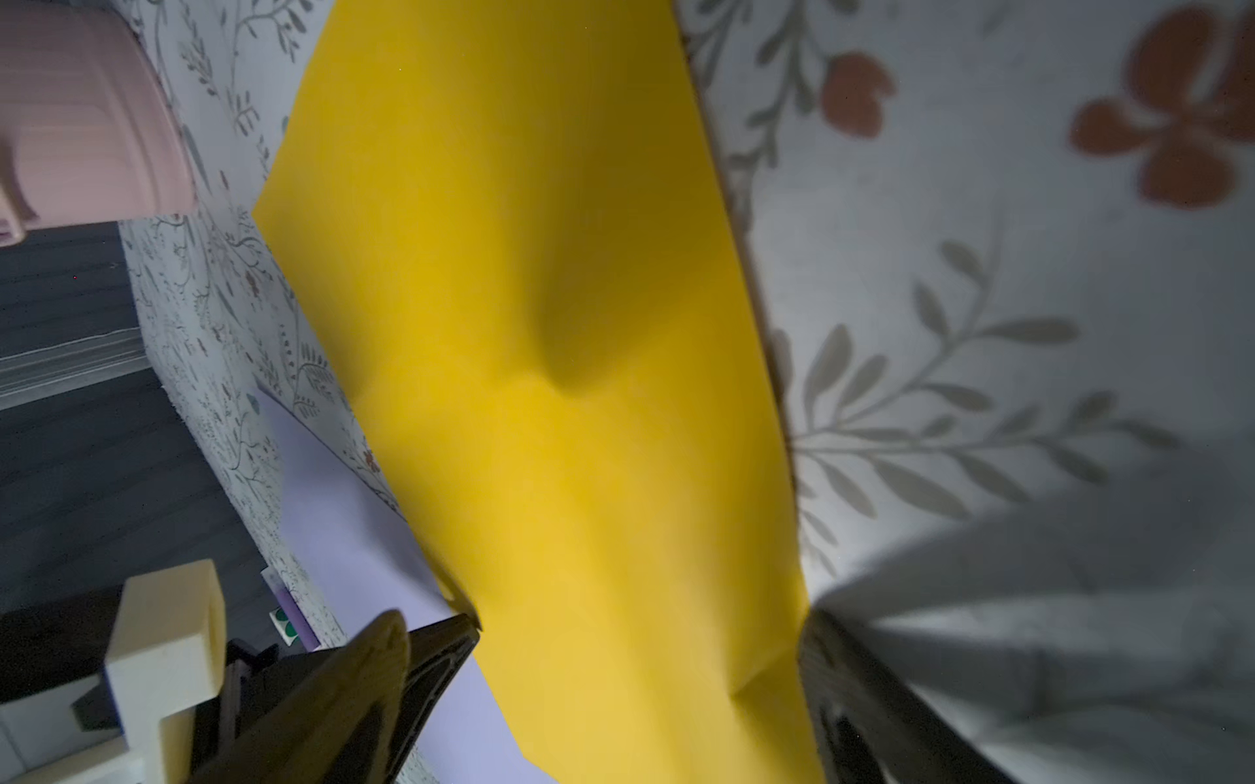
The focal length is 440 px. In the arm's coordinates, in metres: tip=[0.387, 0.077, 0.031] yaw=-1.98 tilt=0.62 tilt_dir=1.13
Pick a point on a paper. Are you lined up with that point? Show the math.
Paper: pixel (350, 540)
Where the gripper would land if it went straight down: (661, 567)
Error right in the picture: about -0.244 m
Error up in the picture: about -0.136 m (measured parallel to the ground, though from here the point appears above the landing spot)
Picture right, in the arm's axes = (cos(yaw), sin(yaw)) = (cos(-1.98), sin(-1.98)) = (-0.398, -0.917)
Picture up, in the arm's axes = (-sin(yaw), cos(yaw)) = (0.917, -0.398)
Move = error right * picture right + error up * picture up = -0.244 * (-0.398, -0.917) + (-0.136) * (0.917, -0.398) = (-0.028, 0.278) m
New position = tip + move = (0.387, 0.077) + (-0.028, 0.278) = (0.359, 0.355) m
Length of the move = sqrt((-0.028)^2 + 0.278^2) = 0.279 m
Lined up (within 0.02 m)? 0.279 >= 0.02, so no
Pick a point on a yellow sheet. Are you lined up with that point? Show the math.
Yellow sheet: pixel (490, 208)
Where the gripper would land if it went straight down: (661, 567)
Error right in the picture: about -0.050 m
Error up in the picture: about 0.077 m
Picture right, in the arm's axes = (cos(yaw), sin(yaw)) = (cos(-1.98), sin(-1.98)) = (-0.398, -0.917)
Picture up, in the arm's axes = (-sin(yaw), cos(yaw)) = (0.917, -0.398)
Move = error right * picture right + error up * picture up = -0.050 * (-0.398, -0.917) + 0.077 * (0.917, -0.398) = (0.091, 0.015) m
New position = tip + move = (0.387, 0.077) + (0.091, 0.015) = (0.478, 0.092) m
Length of the move = sqrt(0.091^2 + 0.015^2) = 0.092 m
Lined up (within 0.02 m)? 0.092 >= 0.02, so no
